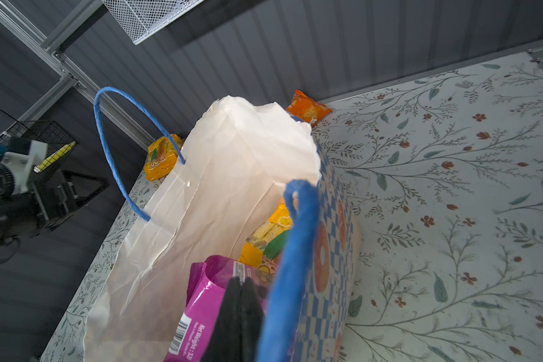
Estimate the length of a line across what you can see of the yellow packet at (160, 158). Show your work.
True span: about 13.3 cm
Edge pixels: (144, 167), (175, 150)
Apparent span = sqrt((175 - 144)^2 + (167 - 150)^2) = 35 px
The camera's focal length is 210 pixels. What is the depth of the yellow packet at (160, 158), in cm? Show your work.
Depth = focal length * true span / apparent span = 210 * 13.3 / 35 = 79.8 cm
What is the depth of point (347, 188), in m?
0.422
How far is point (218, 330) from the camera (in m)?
0.065
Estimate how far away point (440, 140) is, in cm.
38.7
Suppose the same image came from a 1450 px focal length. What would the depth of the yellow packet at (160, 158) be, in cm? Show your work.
Depth = focal length * true span / apparent span = 1450 * 13.3 / 35 = 551.0 cm
